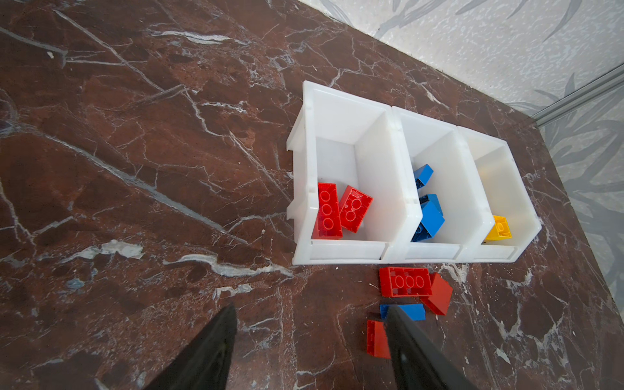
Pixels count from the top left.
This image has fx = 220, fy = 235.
Operator: distance from camera to the spot at (90,77)? Reply in plain English.
Robot: The camera is separated from the spot at (90,77) by 24.0 centimetres.
Operator: I need to know which of the spot at (465,22) and the spot at (424,137) is farther from the camera. Reply in plain English.
Robot: Checking the spot at (465,22) against the spot at (424,137), the farther from the camera turns out to be the spot at (465,22).
Operator: Checking: how far is the spot at (556,278) from my camera right now? Reply in plain English.
Robot: The camera is separated from the spot at (556,278) by 42.4 centimetres.
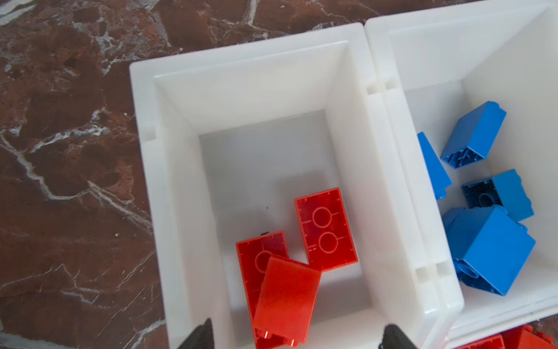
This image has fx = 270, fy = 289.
Operator: distance from camera to the spot at (11,58)? Reply in plain English.
Robot: The camera is separated from the spot at (11,58) by 22.6 centimetres.
Operator: I need to know which of the spot at (201,330) and the spot at (134,285) is farther from the camera. Reply in plain English.
Robot: Checking the spot at (201,330) against the spot at (134,285), the farther from the camera turns out to be the spot at (134,285).
Operator: Checking: how far is the spot at (424,103) from my camera right now? Reply in plain English.
Robot: The camera is separated from the spot at (424,103) by 21.7 centimetres.
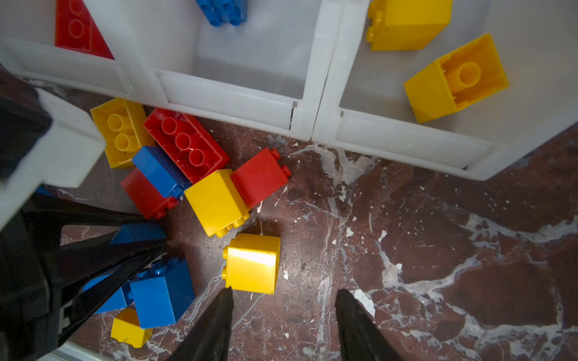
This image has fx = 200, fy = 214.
Operator: distance from camera to the spot at (98,102)? Reply in plain English.
Robot: The camera is separated from the spot at (98,102) by 18.9 centimetres.
Operator: Checking: how far is the spot at (84,32) from my camera right now? Reply in plain English.
Robot: The camera is separated from the spot at (84,32) by 16.0 centimetres.
